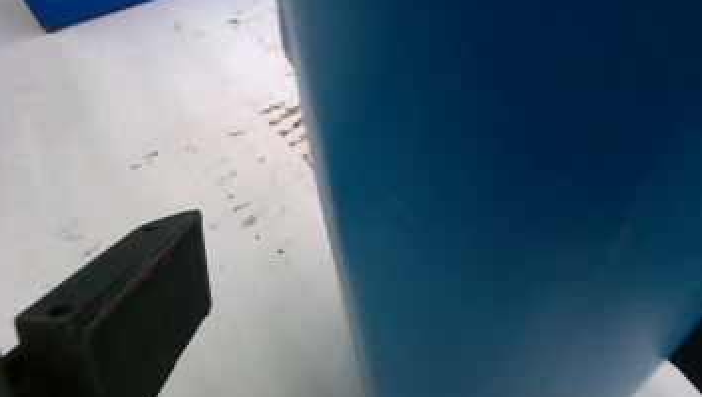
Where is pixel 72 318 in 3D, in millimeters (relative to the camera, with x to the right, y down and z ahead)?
(-37, 16, 59)

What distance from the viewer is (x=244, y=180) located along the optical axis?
0.211 meters

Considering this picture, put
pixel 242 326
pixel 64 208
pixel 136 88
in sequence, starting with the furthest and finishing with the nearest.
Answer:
pixel 136 88, pixel 64 208, pixel 242 326

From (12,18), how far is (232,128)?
0.820 feet

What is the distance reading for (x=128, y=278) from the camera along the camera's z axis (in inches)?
2.74

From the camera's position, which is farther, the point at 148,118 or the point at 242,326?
the point at 148,118

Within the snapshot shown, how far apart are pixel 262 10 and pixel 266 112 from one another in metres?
0.130

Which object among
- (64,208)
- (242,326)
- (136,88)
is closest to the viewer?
(242,326)

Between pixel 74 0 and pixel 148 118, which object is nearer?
pixel 148 118

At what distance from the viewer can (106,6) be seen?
0.340m

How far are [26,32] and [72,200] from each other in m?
0.206

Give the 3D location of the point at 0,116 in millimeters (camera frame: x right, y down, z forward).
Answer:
(-203, -48, 260)

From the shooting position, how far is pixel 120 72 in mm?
285

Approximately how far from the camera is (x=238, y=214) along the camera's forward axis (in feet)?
0.645

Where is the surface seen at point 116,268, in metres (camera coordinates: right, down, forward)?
(-0.038, 0.011, 0.072)

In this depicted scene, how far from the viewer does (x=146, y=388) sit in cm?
7.3

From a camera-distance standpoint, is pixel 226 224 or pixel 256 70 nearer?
pixel 226 224

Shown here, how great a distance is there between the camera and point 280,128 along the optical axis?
236mm

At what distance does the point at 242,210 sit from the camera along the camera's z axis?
0.198 m

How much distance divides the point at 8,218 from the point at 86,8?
0.665 feet

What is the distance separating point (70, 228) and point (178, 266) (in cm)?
14.8

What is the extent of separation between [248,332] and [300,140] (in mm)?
106

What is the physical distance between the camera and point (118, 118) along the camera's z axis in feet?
0.825
